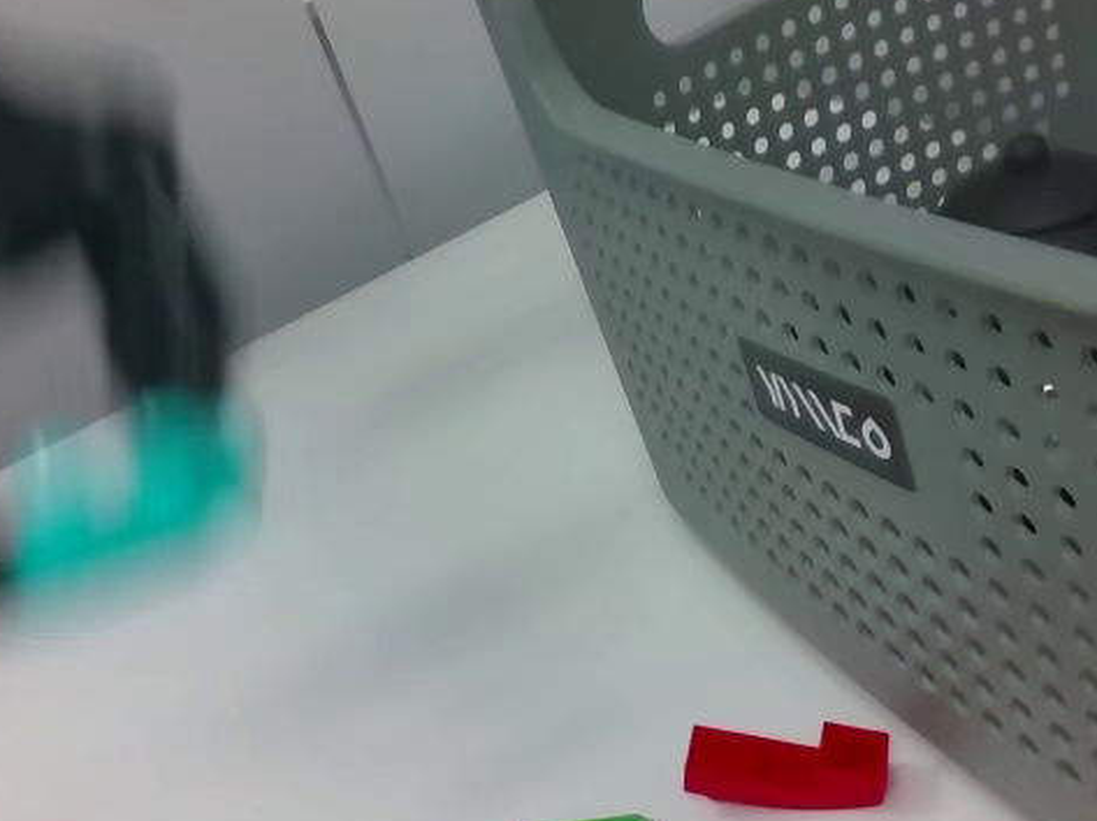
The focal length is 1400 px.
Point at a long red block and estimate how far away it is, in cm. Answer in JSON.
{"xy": [750, 771], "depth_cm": 34.3}
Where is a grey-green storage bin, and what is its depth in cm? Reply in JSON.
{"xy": [991, 534], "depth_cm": 25.8}
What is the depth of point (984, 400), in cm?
23.6
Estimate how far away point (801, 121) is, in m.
0.46
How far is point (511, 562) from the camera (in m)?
0.47
